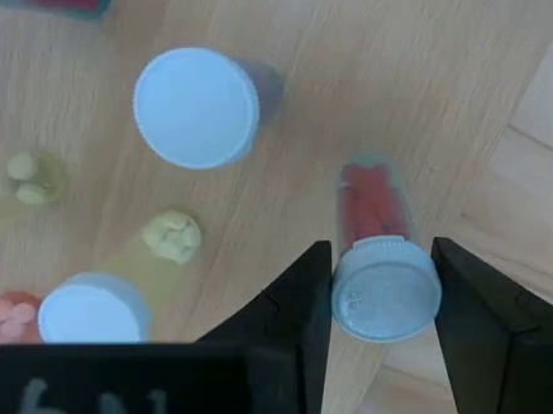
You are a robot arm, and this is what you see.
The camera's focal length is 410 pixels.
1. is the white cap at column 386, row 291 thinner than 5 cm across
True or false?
True
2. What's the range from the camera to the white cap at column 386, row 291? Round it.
Somewhere near 4 in.
